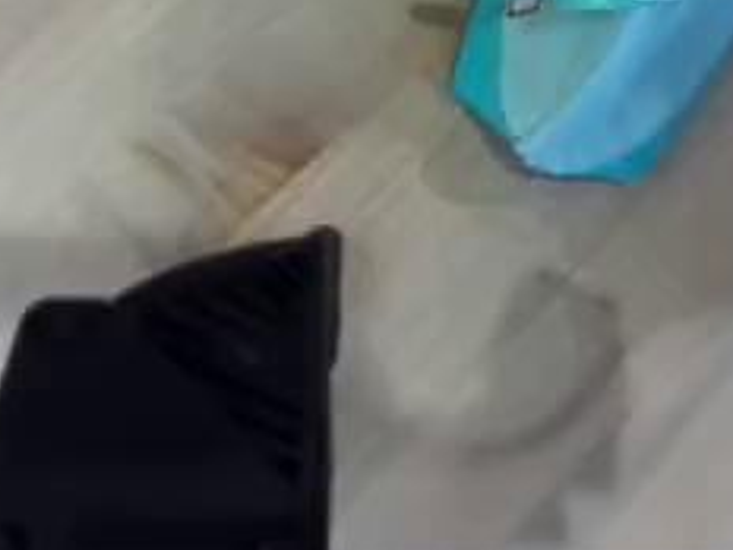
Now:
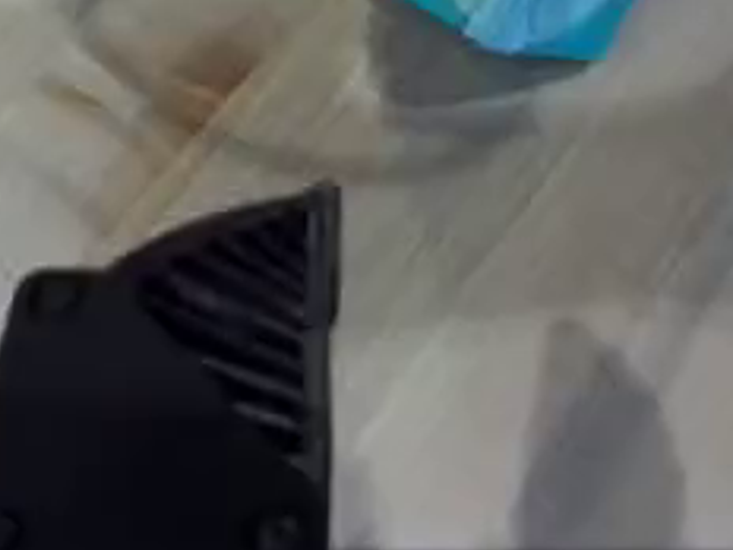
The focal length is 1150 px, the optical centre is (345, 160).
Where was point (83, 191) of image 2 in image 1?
[161, 250]
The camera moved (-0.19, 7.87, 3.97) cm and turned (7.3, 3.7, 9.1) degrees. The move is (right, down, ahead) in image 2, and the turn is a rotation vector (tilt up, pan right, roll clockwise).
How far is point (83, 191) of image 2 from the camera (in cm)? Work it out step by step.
In image 1: (161, 250)
Lens distortion: small
Without the rotation = (161, 250) rotated by (-7.3, -3.7, -9.1) degrees = (109, 436)
Disparity in y = 436 - 191 = 245 px
Pixels from centre = 436 - 160 = 276 px
Depth = (focal length * move down - pixels from centre * move ahead) / disparity = (1150 * 7.87 - 276 * 3.97) / 245 = (9050.5 - 1095.72) / 245 = 7954.78 / 245 = 32.5 cm
